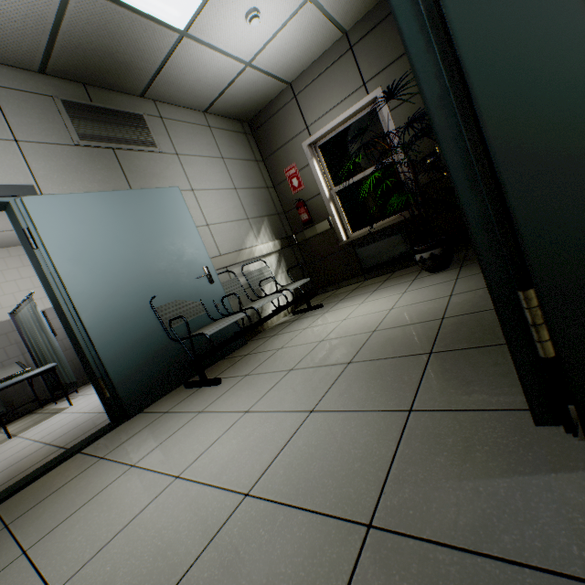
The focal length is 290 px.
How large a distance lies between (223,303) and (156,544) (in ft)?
7.60

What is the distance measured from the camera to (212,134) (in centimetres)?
439

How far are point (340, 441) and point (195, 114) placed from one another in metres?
4.68

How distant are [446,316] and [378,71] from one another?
3622 mm

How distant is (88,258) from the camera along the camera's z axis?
259cm

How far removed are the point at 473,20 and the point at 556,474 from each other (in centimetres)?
107

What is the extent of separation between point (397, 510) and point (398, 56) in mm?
4736

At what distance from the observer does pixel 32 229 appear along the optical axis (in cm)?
240

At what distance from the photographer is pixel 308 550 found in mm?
788

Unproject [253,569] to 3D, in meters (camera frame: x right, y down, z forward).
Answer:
(-0.11, 0.76, 0.80)

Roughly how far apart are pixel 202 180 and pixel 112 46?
1.54m

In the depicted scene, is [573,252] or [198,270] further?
[198,270]

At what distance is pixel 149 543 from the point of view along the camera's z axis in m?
1.05

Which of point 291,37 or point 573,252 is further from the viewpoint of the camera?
point 291,37

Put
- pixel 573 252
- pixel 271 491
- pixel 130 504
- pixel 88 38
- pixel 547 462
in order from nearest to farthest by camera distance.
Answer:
pixel 573 252 < pixel 547 462 < pixel 271 491 < pixel 130 504 < pixel 88 38

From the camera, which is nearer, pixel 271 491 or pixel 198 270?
pixel 271 491

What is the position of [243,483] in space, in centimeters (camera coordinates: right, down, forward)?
(-19, 76, 116)

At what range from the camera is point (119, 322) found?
8.69 ft

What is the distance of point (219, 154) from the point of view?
14.5 feet

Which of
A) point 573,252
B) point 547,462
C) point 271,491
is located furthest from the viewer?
point 271,491

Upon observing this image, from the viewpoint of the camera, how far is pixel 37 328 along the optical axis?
5094 millimetres

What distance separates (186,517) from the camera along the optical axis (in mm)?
1102

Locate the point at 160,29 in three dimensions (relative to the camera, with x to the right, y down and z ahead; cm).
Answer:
(-128, -254, 283)
